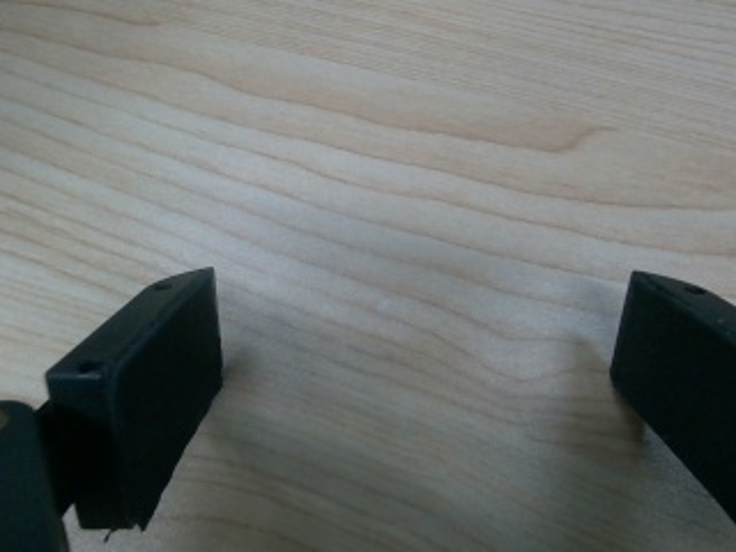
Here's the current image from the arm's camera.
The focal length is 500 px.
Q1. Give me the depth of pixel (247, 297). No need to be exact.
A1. 11 centimetres

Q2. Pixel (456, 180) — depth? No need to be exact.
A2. 12 centimetres

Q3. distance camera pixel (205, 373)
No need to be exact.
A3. 9 centimetres

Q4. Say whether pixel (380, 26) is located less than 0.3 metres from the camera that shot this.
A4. yes

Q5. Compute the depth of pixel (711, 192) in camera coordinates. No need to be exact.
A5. 12 centimetres

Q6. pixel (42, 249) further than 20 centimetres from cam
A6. no

